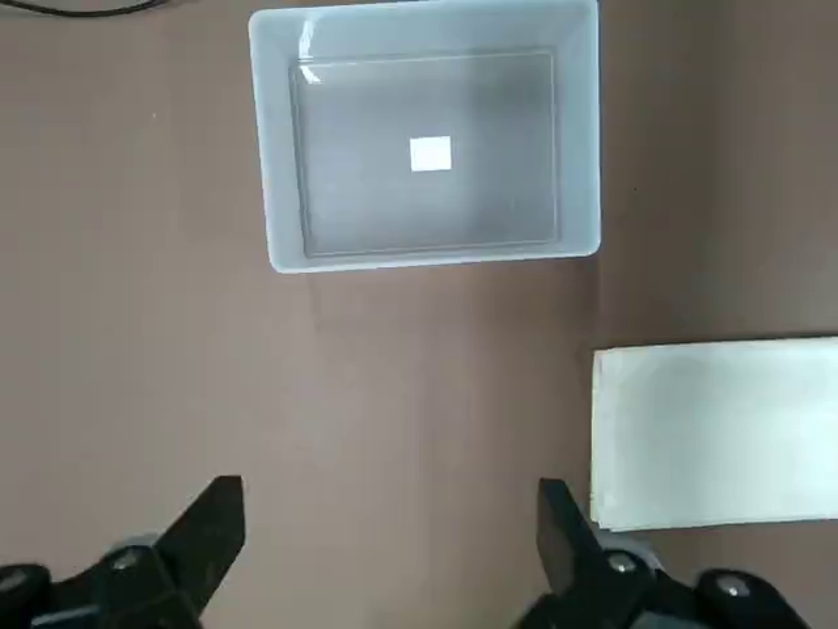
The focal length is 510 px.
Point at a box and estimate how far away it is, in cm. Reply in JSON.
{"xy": [428, 138], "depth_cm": 57.8}
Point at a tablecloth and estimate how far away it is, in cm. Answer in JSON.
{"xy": [714, 434], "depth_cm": 61.1}
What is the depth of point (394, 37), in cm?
52.4
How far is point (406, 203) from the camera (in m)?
0.588
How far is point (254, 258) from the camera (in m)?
0.593
